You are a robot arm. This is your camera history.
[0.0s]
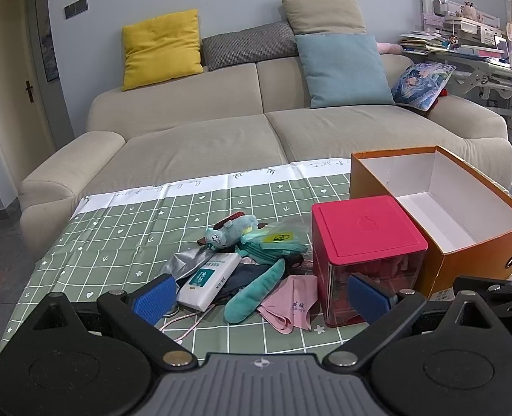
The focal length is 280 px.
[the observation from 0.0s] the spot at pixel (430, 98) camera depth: 102.1 cm
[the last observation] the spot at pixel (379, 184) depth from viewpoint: 37.7 cm
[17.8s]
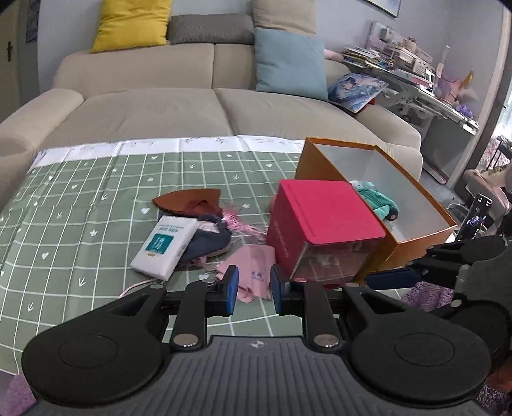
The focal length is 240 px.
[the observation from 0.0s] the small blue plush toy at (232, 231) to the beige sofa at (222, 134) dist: 68.2 cm
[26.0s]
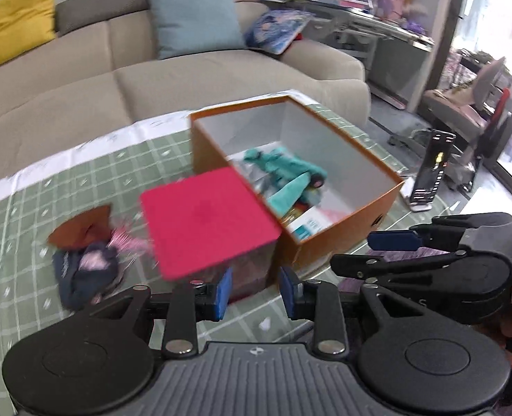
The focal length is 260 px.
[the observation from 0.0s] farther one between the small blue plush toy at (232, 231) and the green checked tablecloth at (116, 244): the green checked tablecloth
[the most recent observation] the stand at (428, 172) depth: 40.3 cm
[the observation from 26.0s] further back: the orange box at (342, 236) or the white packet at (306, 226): the white packet
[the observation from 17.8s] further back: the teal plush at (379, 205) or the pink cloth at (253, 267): the teal plush
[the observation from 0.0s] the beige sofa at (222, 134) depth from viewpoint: 100.7 cm
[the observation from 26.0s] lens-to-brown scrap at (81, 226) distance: 35.0 cm
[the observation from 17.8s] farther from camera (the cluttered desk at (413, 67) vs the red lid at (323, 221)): the cluttered desk
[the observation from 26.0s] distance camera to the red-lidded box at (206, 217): 24.9 cm
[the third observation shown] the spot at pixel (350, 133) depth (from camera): 61.4 cm
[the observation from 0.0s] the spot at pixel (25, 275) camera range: 106.3 cm
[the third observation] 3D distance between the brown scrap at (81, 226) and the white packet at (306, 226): 35.4 cm
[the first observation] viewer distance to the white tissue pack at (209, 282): 37.6 cm
